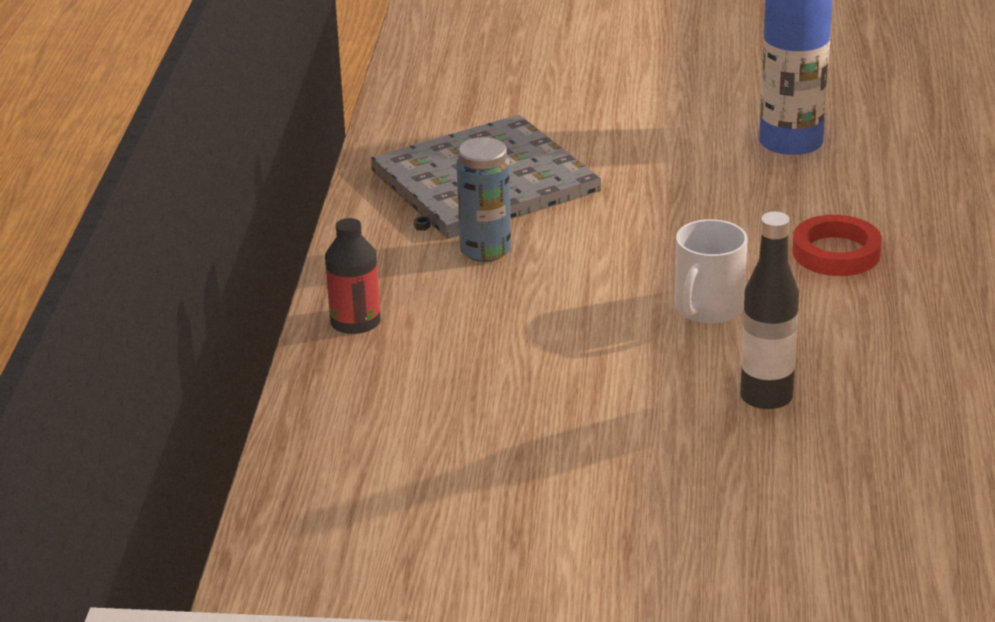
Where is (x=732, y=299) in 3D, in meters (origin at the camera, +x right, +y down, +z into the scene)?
(0.280, -0.013, 2.567)

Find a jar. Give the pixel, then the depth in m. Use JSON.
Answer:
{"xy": [483, 199], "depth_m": 2.652}

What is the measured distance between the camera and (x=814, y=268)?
266.5 centimetres

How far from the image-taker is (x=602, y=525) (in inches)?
88.84

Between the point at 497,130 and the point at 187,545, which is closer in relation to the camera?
the point at 187,545

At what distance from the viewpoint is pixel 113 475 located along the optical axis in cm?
226.6

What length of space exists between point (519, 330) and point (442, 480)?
0.999ft

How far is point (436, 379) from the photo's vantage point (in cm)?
249.2

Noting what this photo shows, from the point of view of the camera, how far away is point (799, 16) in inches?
110.61

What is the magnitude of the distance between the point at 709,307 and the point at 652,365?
115mm

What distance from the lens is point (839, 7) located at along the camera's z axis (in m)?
3.31

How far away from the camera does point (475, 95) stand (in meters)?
3.09

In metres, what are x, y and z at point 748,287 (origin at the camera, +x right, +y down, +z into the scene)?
(0.276, -0.026, 2.367)

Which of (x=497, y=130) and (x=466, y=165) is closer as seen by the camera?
(x=466, y=165)

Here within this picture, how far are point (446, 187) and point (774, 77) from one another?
0.46 m

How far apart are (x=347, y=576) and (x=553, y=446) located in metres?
0.30

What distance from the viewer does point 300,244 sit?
3.28 metres

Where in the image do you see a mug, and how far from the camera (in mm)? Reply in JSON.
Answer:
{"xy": [710, 270], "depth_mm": 2536}

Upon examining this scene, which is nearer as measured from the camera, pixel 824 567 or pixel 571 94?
pixel 824 567
